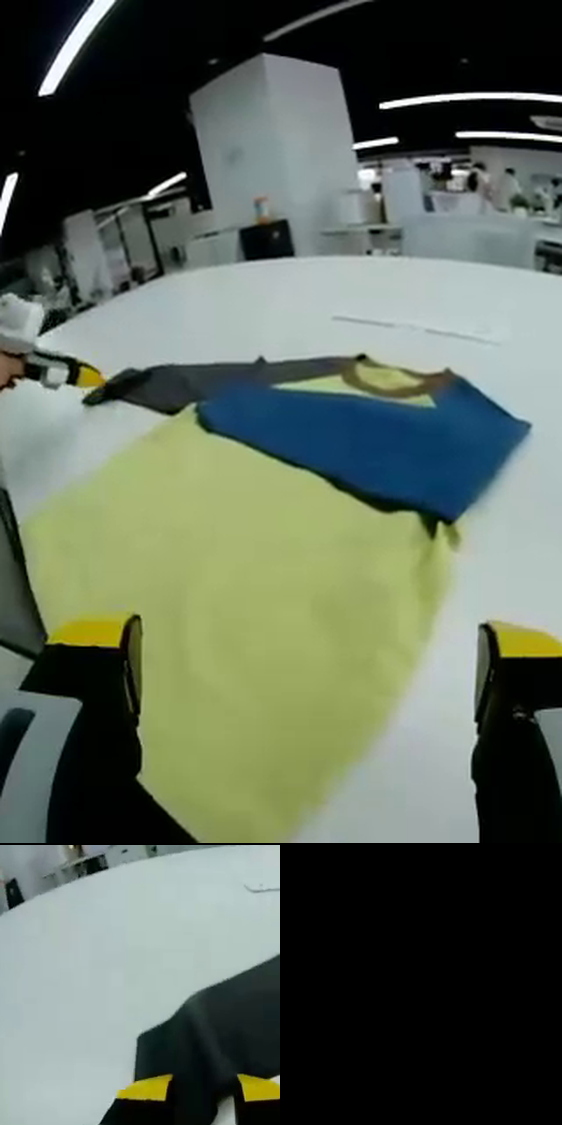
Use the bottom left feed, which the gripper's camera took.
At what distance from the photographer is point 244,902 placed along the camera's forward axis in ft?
1.159

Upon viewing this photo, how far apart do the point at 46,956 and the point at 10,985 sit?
0.091 m

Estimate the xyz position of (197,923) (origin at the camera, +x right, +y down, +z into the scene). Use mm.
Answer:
(86, -94, 332)

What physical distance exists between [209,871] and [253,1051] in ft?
1.755

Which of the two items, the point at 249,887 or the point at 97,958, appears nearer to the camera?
the point at 97,958

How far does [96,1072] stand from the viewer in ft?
0.640

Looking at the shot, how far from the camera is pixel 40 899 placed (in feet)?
3.034

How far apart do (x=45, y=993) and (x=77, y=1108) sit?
19.0 centimetres

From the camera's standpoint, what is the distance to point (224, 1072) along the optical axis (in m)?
0.148

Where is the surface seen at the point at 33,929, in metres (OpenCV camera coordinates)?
(-0.312, -0.151, 0.589)

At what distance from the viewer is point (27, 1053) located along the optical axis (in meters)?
0.241

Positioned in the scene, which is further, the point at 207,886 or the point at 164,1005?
the point at 207,886

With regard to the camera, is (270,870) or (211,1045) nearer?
(211,1045)

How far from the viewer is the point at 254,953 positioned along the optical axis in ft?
0.798

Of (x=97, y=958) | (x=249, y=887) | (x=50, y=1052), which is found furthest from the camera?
(x=249, y=887)

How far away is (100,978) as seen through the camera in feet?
0.984

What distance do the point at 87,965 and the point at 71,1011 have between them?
0.296ft

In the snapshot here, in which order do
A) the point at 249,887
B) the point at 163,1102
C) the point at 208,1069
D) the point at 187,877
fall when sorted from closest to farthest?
the point at 163,1102 → the point at 208,1069 → the point at 249,887 → the point at 187,877

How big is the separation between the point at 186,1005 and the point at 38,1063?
0.174m

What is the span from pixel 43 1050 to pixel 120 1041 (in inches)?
3.88

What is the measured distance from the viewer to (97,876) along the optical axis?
34.34 inches

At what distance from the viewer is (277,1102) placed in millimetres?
69

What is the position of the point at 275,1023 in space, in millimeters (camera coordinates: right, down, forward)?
(110, 33, 163)
